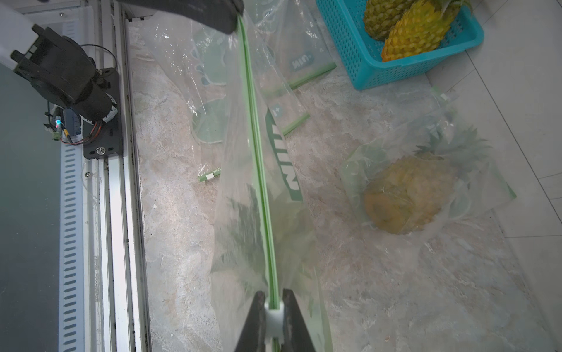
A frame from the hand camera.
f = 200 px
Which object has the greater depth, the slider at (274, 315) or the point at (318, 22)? the point at (318, 22)
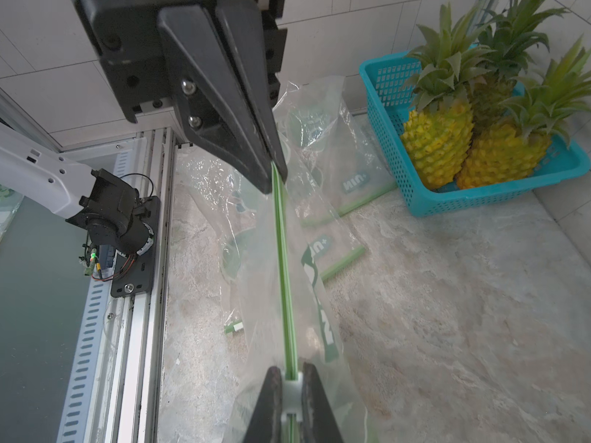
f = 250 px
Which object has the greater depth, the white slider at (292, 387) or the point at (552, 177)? the point at (552, 177)
